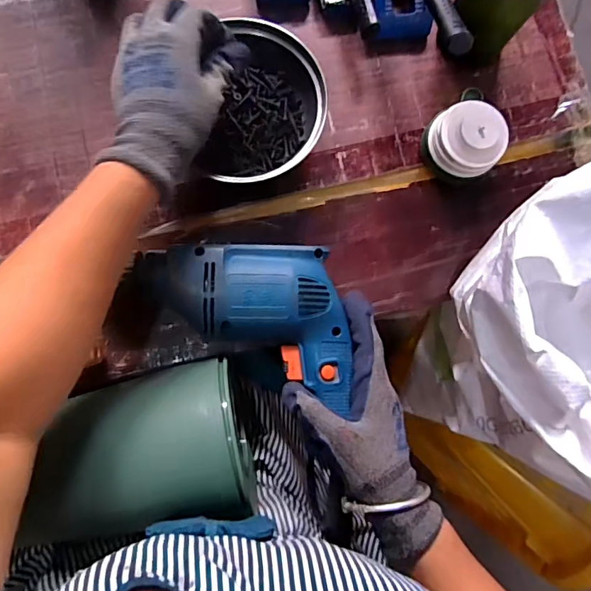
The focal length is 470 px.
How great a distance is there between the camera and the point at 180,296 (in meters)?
0.384

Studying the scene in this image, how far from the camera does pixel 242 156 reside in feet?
1.369

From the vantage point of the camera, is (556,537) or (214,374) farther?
(556,537)

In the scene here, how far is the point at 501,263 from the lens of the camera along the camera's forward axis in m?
0.324

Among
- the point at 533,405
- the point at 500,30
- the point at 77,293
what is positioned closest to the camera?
the point at 77,293

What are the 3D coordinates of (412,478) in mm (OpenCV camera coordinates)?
(88, 137, 379)

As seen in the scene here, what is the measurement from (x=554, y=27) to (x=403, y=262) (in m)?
0.316

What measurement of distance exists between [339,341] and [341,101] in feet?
0.804

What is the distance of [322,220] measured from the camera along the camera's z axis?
0.466 metres

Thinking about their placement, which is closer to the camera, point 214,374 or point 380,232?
point 214,374

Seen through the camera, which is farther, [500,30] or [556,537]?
[556,537]

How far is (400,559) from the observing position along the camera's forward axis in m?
0.365

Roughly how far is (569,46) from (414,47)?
0.169m

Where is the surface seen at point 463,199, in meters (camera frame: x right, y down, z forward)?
(0.167, -0.100, 0.481)

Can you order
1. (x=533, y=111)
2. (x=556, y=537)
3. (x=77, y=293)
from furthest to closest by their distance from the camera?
1. (x=556, y=537)
2. (x=533, y=111)
3. (x=77, y=293)

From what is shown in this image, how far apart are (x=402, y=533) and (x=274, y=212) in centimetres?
29.1

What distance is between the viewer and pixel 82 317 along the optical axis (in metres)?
0.300

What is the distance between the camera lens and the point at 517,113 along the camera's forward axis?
49.5 cm

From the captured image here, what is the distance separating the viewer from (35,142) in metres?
0.440

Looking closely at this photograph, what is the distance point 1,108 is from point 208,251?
269mm

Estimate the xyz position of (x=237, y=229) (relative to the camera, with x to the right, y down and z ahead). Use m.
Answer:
(-0.058, -0.067, 0.457)

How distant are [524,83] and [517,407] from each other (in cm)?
34.6

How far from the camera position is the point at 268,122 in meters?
0.425
